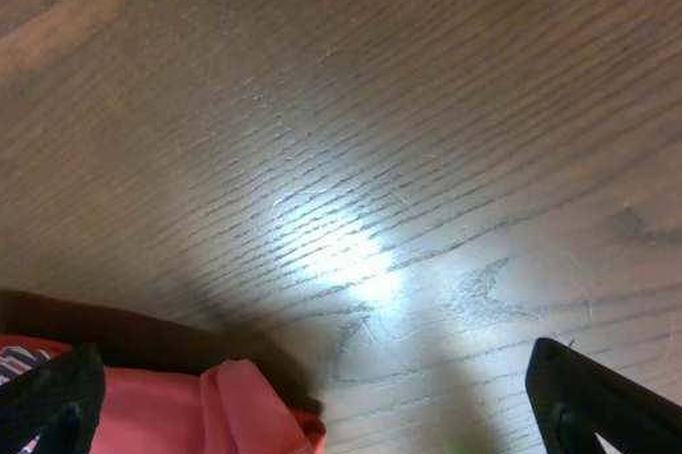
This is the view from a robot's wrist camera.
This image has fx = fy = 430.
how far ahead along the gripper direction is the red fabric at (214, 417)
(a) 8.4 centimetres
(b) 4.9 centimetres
(a) 8.4 centimetres
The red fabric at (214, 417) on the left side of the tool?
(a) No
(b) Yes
(b) Yes
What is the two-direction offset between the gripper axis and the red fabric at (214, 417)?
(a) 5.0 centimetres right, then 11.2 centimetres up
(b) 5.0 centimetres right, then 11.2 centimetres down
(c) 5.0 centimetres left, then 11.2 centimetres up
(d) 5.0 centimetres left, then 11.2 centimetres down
(d) 5.0 centimetres left, then 11.2 centimetres down
